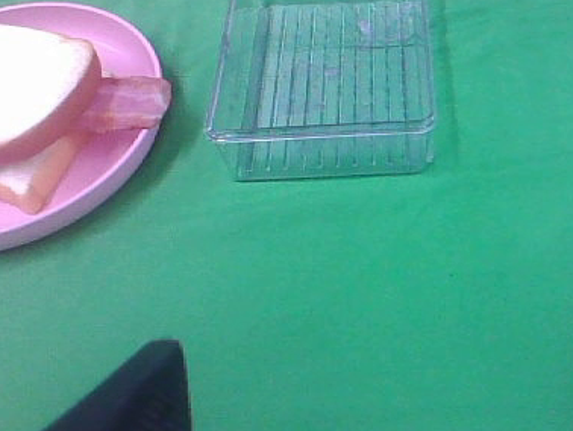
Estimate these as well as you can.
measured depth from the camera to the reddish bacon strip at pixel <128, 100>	467 millimeters
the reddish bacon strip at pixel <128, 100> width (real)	48 millimeters
